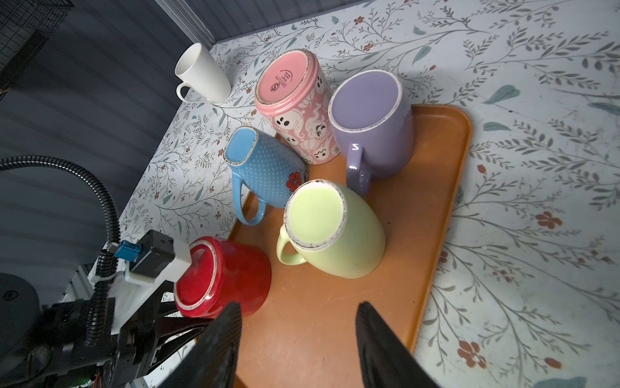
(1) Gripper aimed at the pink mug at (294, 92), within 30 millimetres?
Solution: no
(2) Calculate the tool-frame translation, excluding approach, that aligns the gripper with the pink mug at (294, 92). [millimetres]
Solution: 2 left, then 70 up
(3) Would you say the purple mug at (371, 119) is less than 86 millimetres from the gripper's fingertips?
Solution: no
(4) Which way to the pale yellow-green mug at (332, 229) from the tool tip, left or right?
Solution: right
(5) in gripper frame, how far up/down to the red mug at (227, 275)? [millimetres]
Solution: 94 down
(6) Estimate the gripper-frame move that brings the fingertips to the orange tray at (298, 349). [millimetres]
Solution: 1 right, then 173 down, then 81 forward
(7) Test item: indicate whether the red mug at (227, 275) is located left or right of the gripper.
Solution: left
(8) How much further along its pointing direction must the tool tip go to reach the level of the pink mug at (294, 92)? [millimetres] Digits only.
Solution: 180
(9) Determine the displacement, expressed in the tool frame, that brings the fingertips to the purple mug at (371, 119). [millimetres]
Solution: 72 right, then 50 up, then 150 forward
